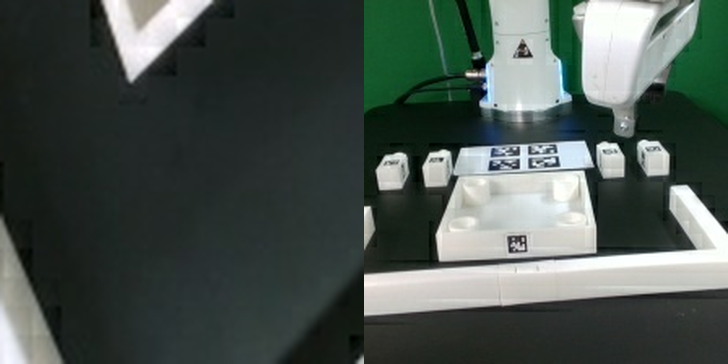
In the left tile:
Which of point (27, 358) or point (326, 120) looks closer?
point (27, 358)

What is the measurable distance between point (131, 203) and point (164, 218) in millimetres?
13

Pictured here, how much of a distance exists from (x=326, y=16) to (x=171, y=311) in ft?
0.287

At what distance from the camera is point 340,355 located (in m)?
0.227

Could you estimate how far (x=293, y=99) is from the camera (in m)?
0.217

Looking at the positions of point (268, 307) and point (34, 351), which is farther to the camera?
point (268, 307)

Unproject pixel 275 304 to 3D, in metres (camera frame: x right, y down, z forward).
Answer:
(0.037, 0.028, 0.224)

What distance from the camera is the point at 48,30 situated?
21.2cm

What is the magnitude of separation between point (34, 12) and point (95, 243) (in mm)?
51

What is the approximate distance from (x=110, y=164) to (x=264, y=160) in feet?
0.193

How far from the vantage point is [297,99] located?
0.218 meters

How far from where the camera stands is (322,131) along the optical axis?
8.62 inches

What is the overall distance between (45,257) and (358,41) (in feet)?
0.419

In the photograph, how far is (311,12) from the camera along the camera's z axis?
21.5cm

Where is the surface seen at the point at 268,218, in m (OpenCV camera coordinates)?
(0.034, 0.008, 0.221)

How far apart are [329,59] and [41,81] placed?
107mm

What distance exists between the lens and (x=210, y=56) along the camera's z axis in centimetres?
21.5

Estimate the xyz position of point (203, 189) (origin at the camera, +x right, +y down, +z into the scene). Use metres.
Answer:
(0.008, 0.002, 0.219)

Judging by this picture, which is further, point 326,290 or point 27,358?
point 326,290

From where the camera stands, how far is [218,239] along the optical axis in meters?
0.221

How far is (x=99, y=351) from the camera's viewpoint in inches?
8.75
